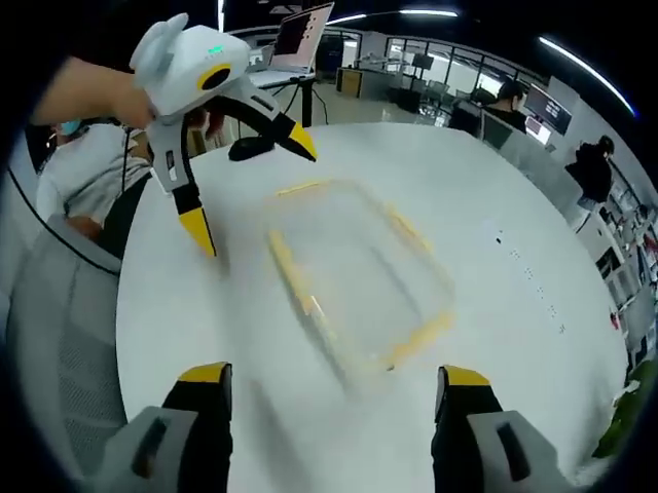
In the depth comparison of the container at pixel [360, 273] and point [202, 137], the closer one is the container at pixel [360, 273].
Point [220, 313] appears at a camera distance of 20.1 centimeters.
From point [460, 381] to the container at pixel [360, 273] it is 16.9 centimeters.
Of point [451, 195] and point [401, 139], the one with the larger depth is point [401, 139].
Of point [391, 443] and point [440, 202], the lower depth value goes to point [391, 443].
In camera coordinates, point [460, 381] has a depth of 7.9 centimeters.
